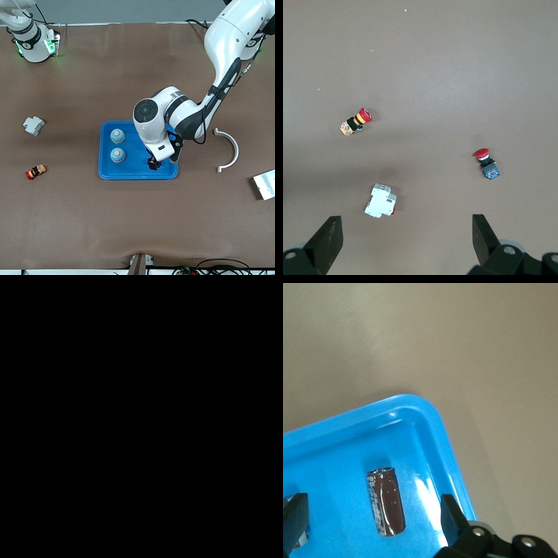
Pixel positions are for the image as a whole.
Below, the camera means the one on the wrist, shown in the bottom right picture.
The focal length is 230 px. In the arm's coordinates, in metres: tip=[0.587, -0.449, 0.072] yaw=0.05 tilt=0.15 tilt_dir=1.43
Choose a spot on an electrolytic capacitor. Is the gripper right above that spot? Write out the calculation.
Electrolytic capacitor: at (387, 500)
Spot straight below the gripper: (376, 488)
Error right in the picture ≈ 0.010 m
Error up in the picture ≈ -0.012 m
Picture right, in the arm's axes = (cos(yaw), sin(yaw)) = (cos(0.05), sin(0.05)) = (0.999, 0.050)
Picture up, in the arm's axes = (-sin(yaw), cos(yaw)) = (-0.050, 0.999)
Move = error right * picture right + error up * picture up = 0.010 * (0.999, 0.050) + (-0.012) * (-0.050, 0.999) = (0.011, -0.011) m
Goal = tip + move = (0.587, -0.449) + (0.011, -0.011) = (0.598, -0.460) m
Distance to move = sqrt(0.011^2 + (-0.011)^2) = 0.016 m
Lined up (within 0.02 m)? 0.016 < 0.02, so yes
